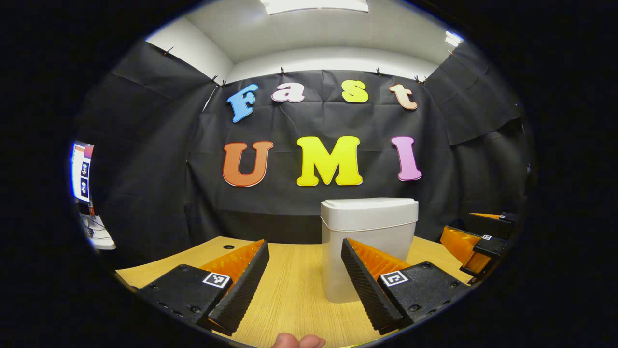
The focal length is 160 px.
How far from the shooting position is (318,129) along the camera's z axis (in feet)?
2.670

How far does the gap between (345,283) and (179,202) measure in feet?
2.964

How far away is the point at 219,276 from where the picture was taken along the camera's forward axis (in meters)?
0.063

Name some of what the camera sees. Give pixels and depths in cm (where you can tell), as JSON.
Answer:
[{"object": "wooden table", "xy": [290, 290], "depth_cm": 31.2}, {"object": "monitor", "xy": [81, 169]}, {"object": "small white shelf", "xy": [99, 232]}, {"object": "white desktop bin", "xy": [370, 222], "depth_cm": 23.0}]

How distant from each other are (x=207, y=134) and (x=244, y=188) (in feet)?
1.522

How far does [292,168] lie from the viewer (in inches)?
30.70

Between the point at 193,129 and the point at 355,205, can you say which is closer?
the point at 355,205

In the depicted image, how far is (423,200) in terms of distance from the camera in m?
0.695

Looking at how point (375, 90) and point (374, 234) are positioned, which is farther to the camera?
point (375, 90)

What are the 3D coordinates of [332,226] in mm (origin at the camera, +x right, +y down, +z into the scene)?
(43, 95, 245)

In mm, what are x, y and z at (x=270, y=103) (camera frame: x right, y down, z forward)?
(-230, -521, 846)

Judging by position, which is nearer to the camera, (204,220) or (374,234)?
(374,234)

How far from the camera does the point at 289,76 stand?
2.868ft

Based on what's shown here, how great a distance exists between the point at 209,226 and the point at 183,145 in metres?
0.568

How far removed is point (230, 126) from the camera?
0.822m

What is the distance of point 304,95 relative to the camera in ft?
2.792

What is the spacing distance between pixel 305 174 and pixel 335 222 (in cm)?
54.4

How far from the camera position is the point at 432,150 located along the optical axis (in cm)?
69.9
